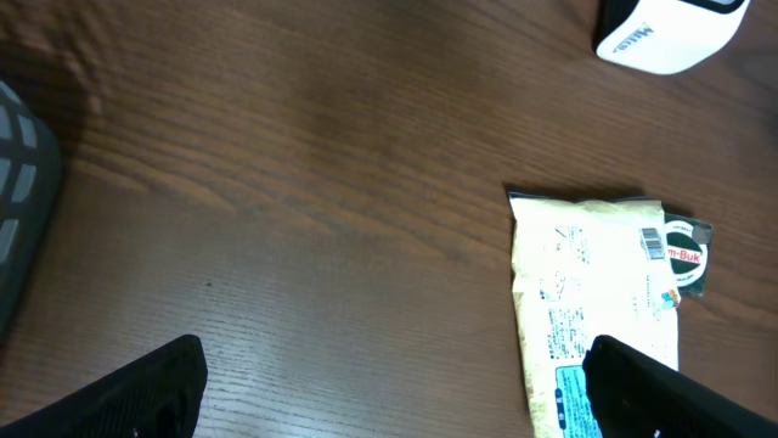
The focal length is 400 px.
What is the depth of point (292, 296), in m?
0.29
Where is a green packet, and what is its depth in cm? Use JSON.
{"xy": [689, 232], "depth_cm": 32.9}
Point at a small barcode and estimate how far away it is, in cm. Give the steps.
Position in the image: (652, 239)
Edges: (648, 228), (657, 260)
Span in the image = √((657 − 648)² + (260 − 228)²) = 33 px
Physical span ≈ 2.5 cm
Depth = focal length × physical span / span in the image = 400 × 2.5 / 33 = 30.3 cm
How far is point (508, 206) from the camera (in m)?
0.33
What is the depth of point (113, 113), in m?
0.27
